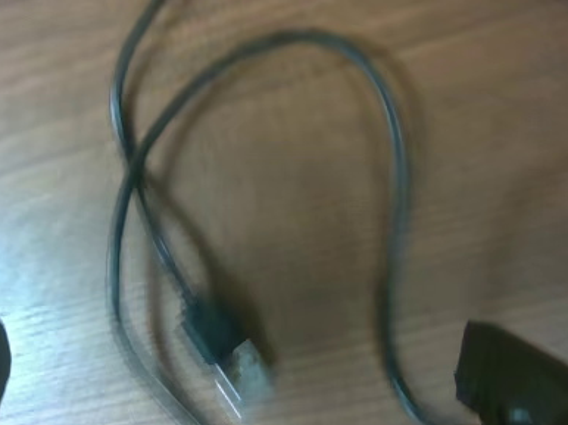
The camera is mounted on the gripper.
For the jaws to point directly at the smaller connector near (224,346), the camera frame direction is down.
The smaller connector near (224,346) lies ahead of the gripper tips, along the gripper axis, by 0.023 meters.
The TCP must translate sideways to align with the smaller connector near (224,346), by 0.004 meters to the left.
